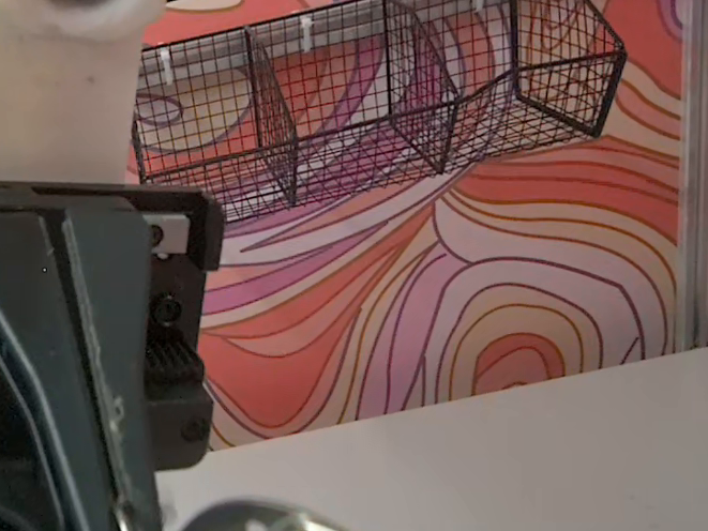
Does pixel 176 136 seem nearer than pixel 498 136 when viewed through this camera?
Yes

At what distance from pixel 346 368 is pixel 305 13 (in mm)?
359

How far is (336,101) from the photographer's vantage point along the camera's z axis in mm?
710

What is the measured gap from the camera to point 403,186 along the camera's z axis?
2.547 feet

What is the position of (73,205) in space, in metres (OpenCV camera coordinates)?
(-0.065, -0.013, 0.158)

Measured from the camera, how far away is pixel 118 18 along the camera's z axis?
14.3 cm

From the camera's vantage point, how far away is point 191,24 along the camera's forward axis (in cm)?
64.4

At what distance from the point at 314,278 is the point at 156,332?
0.584 m

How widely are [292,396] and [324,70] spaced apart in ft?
1.090

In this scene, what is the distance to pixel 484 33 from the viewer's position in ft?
2.395

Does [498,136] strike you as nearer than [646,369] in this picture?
Yes

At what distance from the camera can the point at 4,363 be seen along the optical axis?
0.124 m

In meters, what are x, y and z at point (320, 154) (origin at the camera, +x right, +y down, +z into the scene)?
(-0.038, -0.102, 0.724)

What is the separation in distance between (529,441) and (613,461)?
0.062 meters

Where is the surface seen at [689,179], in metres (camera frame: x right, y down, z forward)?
(0.306, -0.086, 0.861)

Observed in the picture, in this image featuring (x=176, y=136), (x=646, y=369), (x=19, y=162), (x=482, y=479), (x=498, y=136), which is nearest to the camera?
(x=19, y=162)

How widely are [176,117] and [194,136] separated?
2.5 centimetres

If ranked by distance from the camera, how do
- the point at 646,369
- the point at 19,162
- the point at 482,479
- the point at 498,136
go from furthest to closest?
the point at 646,369
the point at 498,136
the point at 482,479
the point at 19,162

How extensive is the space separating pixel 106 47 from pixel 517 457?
2.118ft

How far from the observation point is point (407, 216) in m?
0.790

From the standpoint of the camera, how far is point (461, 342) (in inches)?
33.76

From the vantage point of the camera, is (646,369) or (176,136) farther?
(646,369)

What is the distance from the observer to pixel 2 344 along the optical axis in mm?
125
